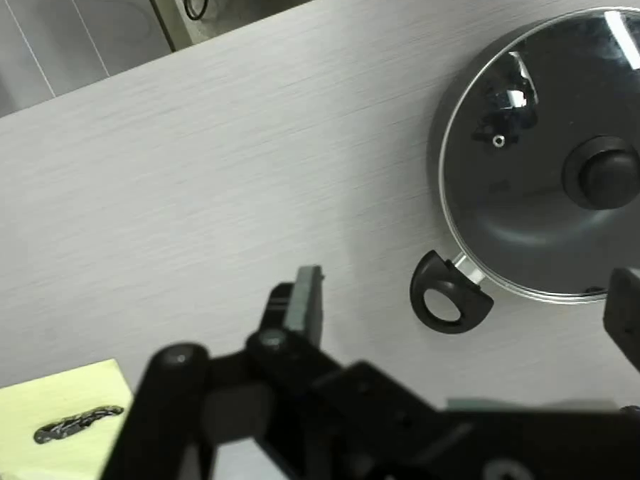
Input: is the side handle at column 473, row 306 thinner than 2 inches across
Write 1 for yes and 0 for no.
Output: 0
